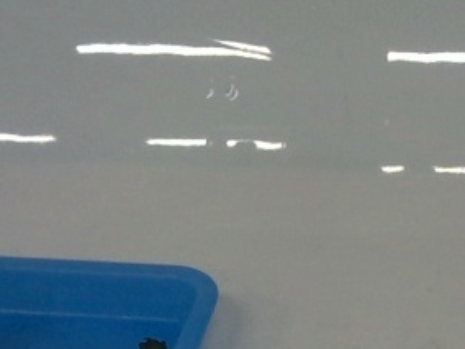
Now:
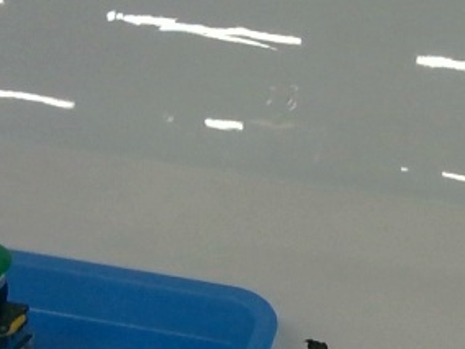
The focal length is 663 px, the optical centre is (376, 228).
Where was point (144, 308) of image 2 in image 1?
[89, 296]
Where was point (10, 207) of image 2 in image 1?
out of view
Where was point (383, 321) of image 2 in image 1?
[331, 287]
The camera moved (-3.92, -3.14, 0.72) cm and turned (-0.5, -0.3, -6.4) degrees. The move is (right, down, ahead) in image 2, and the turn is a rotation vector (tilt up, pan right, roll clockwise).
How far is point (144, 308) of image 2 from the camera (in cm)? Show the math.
Match in image 1: (89, 296)
Lens distortion: small
Corrected for the turn = (89, 296) rotated by (0.5, 0.3, 6.4) degrees = (88, 258)
Shift in x = 88 - 144 = -56 px
Pixels from centre = 88 - 376 = -288 px
Depth = (focal length × move right - pixels from centre × move ahead) / shift = (663 × (-3.92) - (-288) × 0.72) / (-56) = (-2598.96 - (-207.36)) / (-56) = -2391.6 / (-56) = 42.7 cm
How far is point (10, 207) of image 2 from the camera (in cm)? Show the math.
Match in image 1: out of view, so can't triangulate
Depth by eye ≈ 53.5 cm
